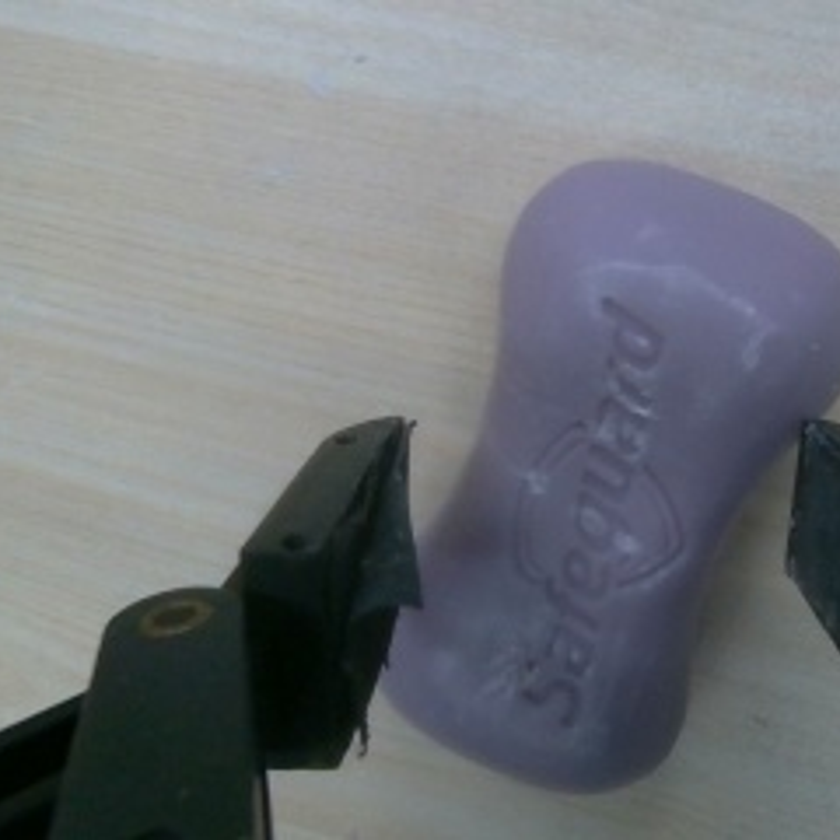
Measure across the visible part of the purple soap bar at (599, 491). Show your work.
True span ≈ 8.2 cm
Endpoints: (485, 759), (729, 190)
Apparent span = sqrt((729 - 485)^2 + (759 - 190)^2) = 619 px
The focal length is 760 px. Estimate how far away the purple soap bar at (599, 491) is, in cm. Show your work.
Distance = focal length * true span / apparent span = 760 * 8.2 / 619 = 10.1 cm
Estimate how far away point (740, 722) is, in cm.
13.7
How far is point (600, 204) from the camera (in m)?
0.09
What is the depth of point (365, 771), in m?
0.15
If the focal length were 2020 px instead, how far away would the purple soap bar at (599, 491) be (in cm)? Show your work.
Distance = focal length * true span / apparent span = 2020 * 8.2 / 619 = 26.8 cm
